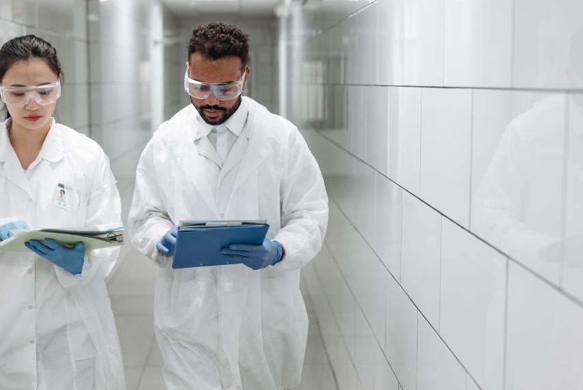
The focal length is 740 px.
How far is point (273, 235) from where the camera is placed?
8.30 feet

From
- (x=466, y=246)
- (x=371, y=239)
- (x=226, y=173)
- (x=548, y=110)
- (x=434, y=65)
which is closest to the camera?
(x=548, y=110)

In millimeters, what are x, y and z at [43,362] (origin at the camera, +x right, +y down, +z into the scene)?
(-758, 510, 2241)

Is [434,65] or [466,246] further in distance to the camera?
[434,65]

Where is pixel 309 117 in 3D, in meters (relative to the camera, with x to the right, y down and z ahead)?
(0.16, -0.67, 6.40)

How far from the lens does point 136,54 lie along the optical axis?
9096mm

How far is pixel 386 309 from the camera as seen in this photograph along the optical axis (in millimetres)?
2758

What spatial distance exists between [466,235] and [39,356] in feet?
4.42

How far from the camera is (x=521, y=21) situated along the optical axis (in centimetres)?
134

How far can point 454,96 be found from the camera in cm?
181

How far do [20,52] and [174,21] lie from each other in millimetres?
12546

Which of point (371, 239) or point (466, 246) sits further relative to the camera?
point (371, 239)

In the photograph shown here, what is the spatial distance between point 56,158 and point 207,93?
514mm

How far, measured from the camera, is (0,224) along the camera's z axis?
2.15m

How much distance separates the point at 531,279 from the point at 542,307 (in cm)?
6

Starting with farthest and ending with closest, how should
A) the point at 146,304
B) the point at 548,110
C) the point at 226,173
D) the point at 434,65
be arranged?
the point at 146,304
the point at 226,173
the point at 434,65
the point at 548,110

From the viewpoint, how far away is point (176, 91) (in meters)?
15.6

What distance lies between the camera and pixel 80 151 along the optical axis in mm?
2341

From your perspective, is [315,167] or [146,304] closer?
[315,167]

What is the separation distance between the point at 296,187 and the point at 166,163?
451 millimetres

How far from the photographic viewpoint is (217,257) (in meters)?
2.24

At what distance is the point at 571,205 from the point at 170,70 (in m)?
13.7

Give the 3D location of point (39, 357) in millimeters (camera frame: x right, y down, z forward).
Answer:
(-769, 495, 2235)
